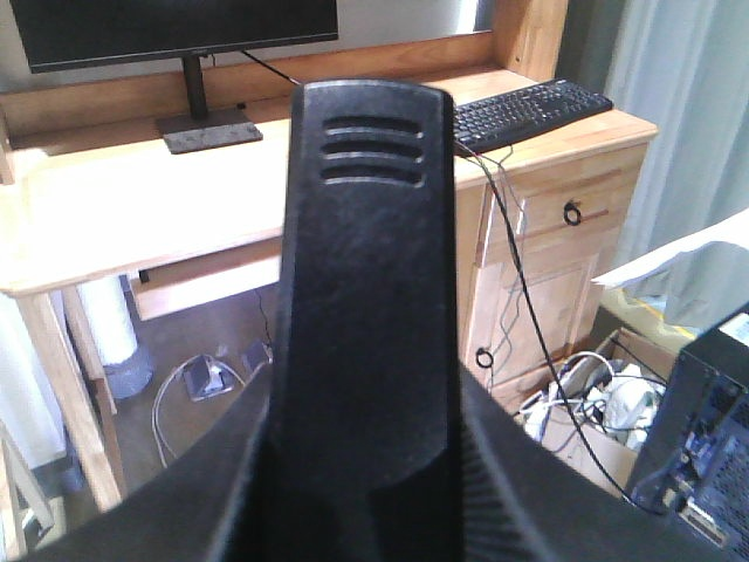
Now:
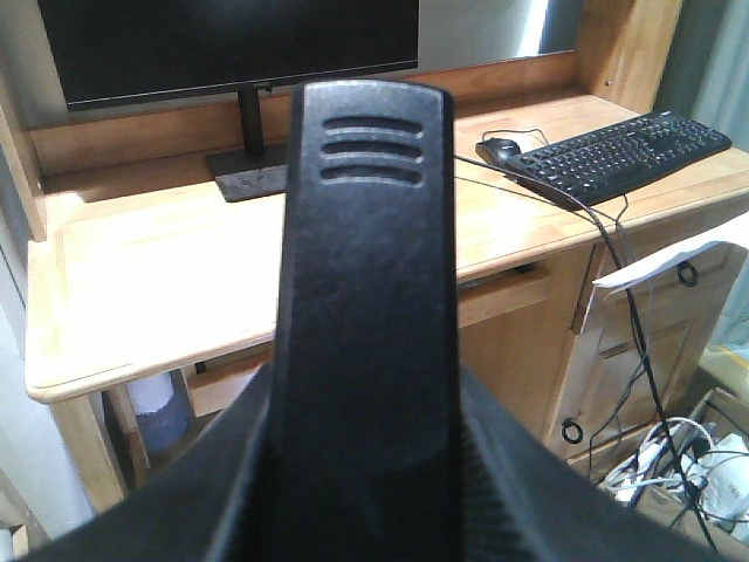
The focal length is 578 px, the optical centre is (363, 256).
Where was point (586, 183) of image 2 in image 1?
[478, 135]
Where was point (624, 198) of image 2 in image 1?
[510, 147]
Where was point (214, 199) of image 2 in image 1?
[162, 152]
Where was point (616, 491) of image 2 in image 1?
[528, 414]
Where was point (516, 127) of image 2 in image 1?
hidden
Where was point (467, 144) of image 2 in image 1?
hidden
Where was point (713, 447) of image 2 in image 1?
[613, 374]
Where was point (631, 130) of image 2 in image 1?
[527, 95]
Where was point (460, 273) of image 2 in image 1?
hidden
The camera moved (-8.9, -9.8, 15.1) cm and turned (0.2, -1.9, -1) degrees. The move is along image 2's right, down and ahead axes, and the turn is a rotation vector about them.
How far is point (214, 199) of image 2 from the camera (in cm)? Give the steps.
In image 1: (162, 152)
Lens distortion: small
With the camera's turn undone = (162, 152) rotated by (-0.2, 1.9, 1) degrees = (185, 152)
Shift in y = 152 - 199 = -47 px
Pixels from centre = 152 - 256 = -104 px
Depth = (focal length * move down - pixels from centre * move ahead) / shift = (578 * (-9.8) - (-104) * 15.1) / (-47) = (-5664.4 - (-1570.4)) / (-47) = -4094 / (-47) = 87.1 cm
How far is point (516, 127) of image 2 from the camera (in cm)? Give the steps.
In image 1: hidden, so can't triangulate
Depth ~ 111.4 cm
